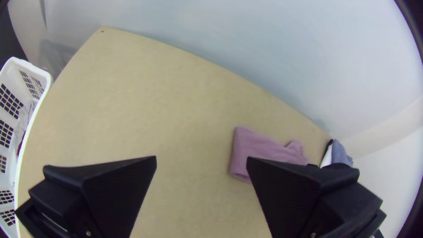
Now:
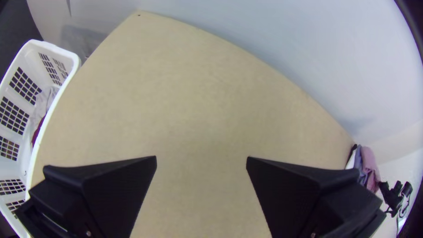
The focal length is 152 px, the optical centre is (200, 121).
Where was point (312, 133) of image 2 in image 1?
[275, 132]
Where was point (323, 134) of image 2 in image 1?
[290, 132]
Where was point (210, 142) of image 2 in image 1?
[159, 147]
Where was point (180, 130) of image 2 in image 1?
[132, 138]
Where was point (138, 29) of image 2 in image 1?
[100, 46]
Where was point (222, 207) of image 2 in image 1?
[175, 208]
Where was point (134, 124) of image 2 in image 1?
[94, 135]
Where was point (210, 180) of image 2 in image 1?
[161, 183]
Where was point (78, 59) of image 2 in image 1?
[50, 77]
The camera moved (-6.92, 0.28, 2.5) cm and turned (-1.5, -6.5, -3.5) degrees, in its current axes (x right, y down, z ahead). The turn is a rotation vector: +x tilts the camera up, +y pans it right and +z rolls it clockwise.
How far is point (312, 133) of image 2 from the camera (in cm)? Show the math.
Same point in image 1: (275, 132)
Lens distortion: too large to triangulate
Depth by eye ≈ 37.6 cm
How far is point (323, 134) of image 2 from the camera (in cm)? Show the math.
Same point in image 1: (290, 132)
Lens distortion: too large to triangulate
Depth by eye ≈ 39.6 cm
